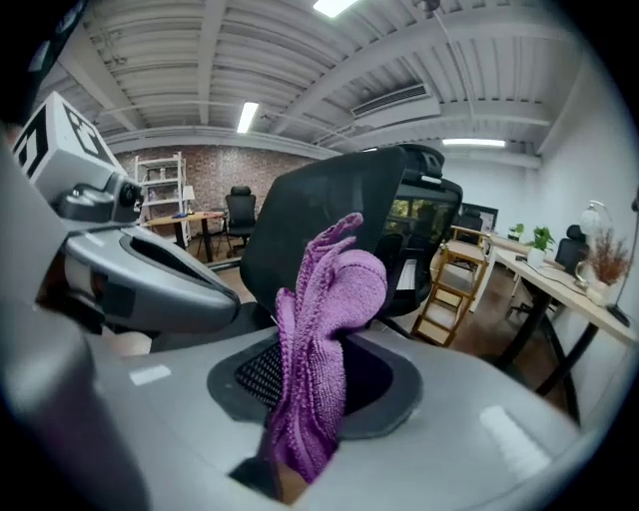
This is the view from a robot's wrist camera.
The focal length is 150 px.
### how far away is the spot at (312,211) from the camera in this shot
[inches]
That's 12.3 inches.

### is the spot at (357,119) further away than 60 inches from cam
Yes

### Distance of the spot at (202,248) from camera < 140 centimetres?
No

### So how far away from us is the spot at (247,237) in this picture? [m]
About 2.158 metres.

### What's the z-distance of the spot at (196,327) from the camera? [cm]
The camera is 6.7 centimetres from the spot at (196,327).

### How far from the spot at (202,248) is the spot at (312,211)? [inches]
They're about 124.6 inches apart.

